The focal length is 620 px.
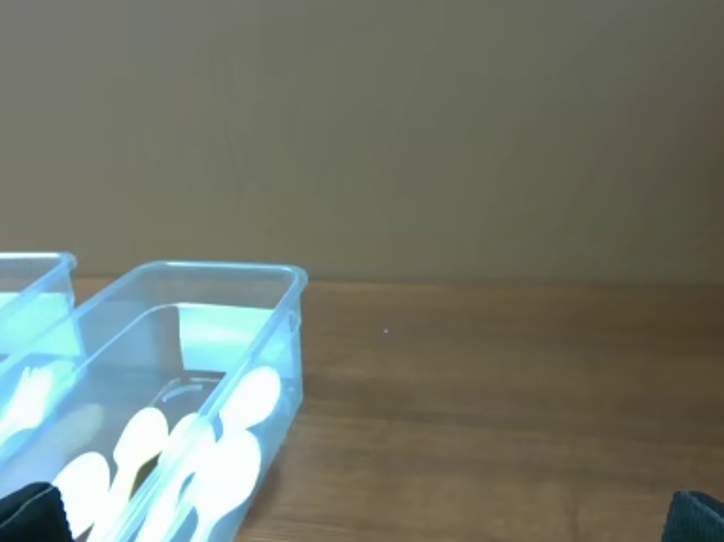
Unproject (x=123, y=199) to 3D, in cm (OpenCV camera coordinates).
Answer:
(-25.3, -7.6, 65.4)

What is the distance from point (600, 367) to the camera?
472mm

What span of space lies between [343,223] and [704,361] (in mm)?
347

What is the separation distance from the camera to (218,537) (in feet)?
1.024

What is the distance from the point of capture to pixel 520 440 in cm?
39.7

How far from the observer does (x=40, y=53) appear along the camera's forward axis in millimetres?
598

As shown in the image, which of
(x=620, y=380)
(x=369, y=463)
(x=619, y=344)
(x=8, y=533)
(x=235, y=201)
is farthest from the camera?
(x=235, y=201)

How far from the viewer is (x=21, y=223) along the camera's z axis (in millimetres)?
685

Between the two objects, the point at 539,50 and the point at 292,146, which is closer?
the point at 539,50

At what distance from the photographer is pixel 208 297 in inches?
17.62

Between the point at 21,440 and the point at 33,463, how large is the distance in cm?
2.7

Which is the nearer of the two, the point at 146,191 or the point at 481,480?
the point at 481,480

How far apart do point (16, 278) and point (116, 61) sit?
0.234 meters

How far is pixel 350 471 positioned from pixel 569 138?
1.191 feet

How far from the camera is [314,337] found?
53.7cm

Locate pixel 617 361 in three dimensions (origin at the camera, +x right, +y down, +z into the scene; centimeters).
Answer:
(20.1, 7.2, 47.9)

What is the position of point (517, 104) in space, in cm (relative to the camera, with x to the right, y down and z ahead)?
(13.9, -14.9, 55.4)

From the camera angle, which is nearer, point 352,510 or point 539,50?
point 352,510

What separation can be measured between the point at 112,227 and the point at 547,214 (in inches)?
18.02

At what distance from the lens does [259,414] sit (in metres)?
0.353

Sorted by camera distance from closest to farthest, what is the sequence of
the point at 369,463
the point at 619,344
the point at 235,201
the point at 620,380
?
the point at 369,463 → the point at 620,380 → the point at 619,344 → the point at 235,201

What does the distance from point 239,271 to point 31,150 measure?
0.357 m

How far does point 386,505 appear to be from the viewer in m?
0.349
